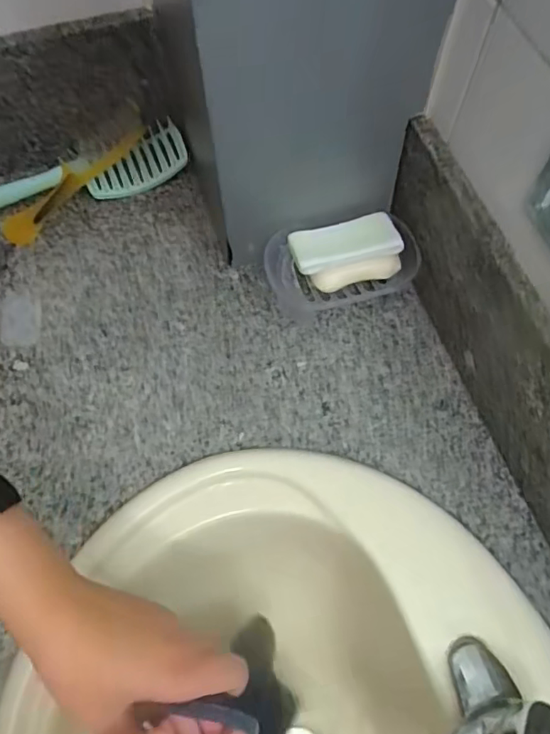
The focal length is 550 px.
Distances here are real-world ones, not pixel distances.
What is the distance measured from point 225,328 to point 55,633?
1.104ft

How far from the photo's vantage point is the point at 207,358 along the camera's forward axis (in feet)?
1.829

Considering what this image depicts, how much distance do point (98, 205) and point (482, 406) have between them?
47.5cm

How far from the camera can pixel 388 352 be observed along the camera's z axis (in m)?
0.563

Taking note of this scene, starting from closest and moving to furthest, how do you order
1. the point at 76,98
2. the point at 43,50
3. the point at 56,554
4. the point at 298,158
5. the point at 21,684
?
the point at 56,554 → the point at 21,684 → the point at 43,50 → the point at 76,98 → the point at 298,158

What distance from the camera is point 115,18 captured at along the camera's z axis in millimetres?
555

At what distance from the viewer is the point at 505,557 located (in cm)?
47.8

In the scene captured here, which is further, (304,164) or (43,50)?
(304,164)

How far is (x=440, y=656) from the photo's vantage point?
42.9 centimetres

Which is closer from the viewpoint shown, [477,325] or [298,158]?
[477,325]

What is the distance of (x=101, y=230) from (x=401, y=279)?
1.116 ft

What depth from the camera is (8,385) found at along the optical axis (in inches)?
21.23

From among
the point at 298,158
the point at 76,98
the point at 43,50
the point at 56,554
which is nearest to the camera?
the point at 56,554

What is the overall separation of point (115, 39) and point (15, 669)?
60.3 centimetres

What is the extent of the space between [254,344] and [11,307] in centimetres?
25.6

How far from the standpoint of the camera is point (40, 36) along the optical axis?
536mm

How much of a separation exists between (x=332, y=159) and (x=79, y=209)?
0.314m

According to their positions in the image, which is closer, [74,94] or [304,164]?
[74,94]

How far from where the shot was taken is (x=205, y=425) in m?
0.525

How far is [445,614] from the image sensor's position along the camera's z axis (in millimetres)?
449

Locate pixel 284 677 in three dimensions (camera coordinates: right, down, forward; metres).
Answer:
(0.009, 0.307, 0.541)

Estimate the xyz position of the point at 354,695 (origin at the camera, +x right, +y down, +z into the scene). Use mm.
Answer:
(79, 326, 543)

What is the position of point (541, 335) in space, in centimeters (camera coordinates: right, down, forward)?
(19.6, -2.3, 40.1)
